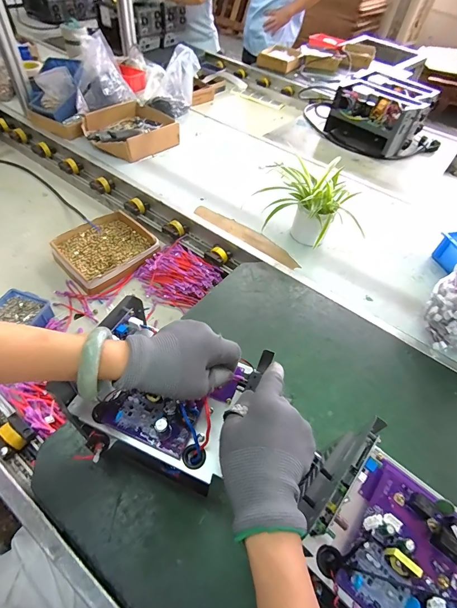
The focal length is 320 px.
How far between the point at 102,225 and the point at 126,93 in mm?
570

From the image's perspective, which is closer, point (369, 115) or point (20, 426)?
point (20, 426)

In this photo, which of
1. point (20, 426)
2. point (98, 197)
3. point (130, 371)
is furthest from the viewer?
point (98, 197)

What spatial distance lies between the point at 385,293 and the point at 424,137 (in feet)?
2.87

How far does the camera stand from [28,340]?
0.927ft

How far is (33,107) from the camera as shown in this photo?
3.423 ft

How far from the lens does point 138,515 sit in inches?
16.94

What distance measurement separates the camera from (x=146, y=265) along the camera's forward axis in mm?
803

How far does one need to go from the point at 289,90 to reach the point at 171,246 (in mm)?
1243

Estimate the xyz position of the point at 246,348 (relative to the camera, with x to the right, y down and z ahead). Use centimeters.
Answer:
(3.2, 8.3, 58.3)

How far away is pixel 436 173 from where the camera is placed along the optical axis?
1155 mm

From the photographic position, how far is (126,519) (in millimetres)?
426

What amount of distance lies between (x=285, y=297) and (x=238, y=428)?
437mm

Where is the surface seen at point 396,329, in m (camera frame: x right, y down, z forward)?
(0.348, 0.054, 0.658)

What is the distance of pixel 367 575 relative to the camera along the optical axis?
29.2cm

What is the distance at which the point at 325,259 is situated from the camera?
78.0 centimetres

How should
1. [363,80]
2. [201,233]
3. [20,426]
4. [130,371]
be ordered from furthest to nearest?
[363,80], [201,233], [20,426], [130,371]

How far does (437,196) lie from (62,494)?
1.31 metres

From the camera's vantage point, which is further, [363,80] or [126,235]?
[363,80]

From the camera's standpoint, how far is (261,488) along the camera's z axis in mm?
251

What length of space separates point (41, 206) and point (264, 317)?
77.0 cm

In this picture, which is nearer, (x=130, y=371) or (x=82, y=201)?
(x=130, y=371)

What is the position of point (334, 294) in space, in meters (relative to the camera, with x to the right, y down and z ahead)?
(0.237, -0.022, 0.707)
